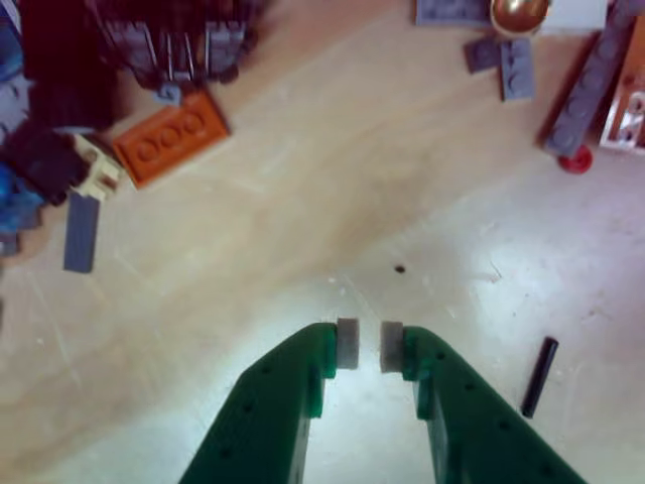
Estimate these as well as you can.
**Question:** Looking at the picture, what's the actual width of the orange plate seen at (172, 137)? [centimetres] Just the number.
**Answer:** 3

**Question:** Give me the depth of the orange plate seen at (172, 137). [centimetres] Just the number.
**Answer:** 19

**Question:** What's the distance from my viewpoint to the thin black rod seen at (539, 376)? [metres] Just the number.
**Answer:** 0.18

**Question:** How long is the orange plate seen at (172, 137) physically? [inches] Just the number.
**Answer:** 2

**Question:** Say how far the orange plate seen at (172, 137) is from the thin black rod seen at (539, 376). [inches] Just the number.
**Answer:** 9

